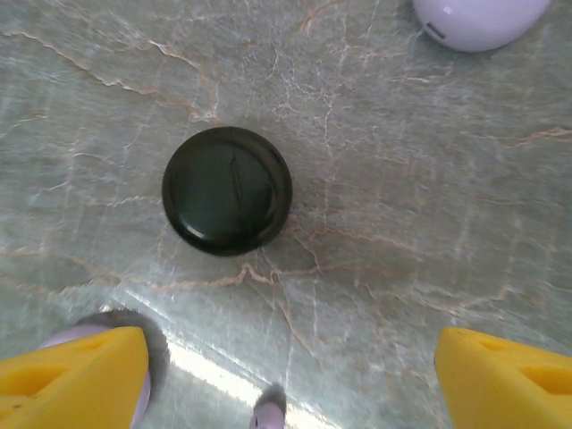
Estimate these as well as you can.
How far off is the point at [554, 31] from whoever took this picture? 5.4 inches.
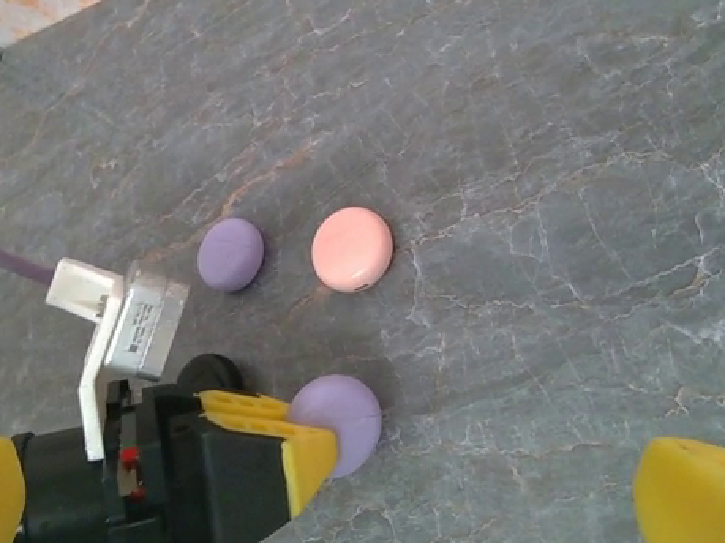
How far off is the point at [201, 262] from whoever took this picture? 16.0 inches.
